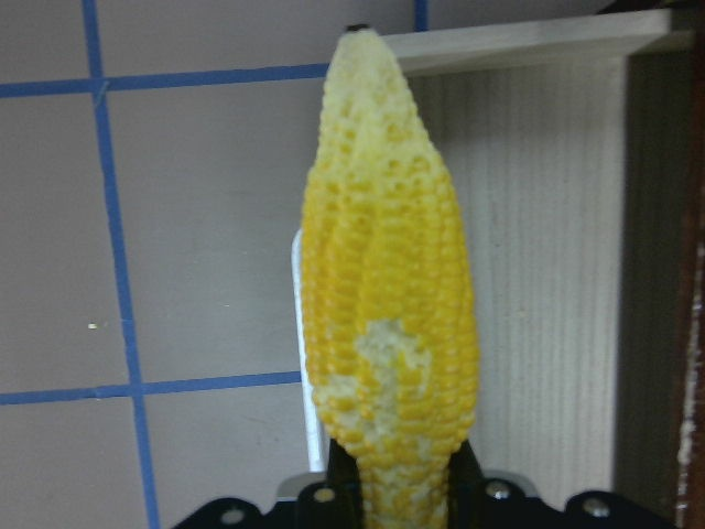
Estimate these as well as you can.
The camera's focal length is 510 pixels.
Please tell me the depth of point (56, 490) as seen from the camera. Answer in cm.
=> 43.6
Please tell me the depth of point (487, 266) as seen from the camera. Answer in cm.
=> 32.7
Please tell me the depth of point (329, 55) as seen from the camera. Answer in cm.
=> 38.6
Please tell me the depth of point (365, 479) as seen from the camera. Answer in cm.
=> 12.8
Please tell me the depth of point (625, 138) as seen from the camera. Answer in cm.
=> 30.0
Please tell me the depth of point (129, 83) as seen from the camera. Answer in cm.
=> 38.3
